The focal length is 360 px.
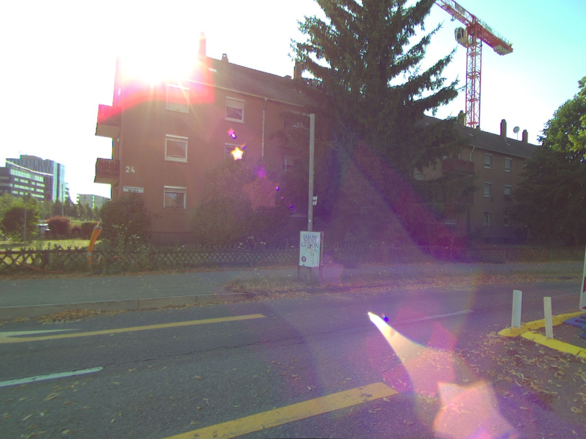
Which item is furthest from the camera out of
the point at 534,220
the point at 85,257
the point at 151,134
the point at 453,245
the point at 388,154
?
the point at 534,220

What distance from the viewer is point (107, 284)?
25.1 feet

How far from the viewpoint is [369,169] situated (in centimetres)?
1598

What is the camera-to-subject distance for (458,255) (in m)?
14.8

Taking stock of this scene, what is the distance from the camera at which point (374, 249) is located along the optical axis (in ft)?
50.5

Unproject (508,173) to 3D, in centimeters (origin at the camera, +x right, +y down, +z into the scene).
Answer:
(2281, -471, 3739)

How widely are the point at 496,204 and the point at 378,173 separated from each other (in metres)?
26.4

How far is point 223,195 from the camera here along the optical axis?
1694 cm

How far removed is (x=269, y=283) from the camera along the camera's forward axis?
802cm

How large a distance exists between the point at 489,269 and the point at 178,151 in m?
20.4

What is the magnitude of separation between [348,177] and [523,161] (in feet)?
80.8

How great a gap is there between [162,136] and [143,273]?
12735mm

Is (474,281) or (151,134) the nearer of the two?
(474,281)

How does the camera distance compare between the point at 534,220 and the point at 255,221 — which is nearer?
the point at 255,221

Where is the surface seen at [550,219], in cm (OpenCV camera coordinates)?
(2205, 3, 3014)

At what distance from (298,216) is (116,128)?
12.1m

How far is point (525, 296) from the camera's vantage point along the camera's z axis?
7777 mm

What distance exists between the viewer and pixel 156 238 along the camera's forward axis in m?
20.2

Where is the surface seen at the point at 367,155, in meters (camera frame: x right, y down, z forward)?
(3.49, -2.87, 16.70)

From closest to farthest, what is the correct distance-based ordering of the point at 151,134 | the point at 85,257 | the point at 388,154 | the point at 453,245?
1. the point at 85,257
2. the point at 453,245
3. the point at 388,154
4. the point at 151,134

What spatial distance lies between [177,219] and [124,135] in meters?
5.03

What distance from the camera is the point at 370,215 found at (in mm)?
16467

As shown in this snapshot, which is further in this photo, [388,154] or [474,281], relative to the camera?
[388,154]
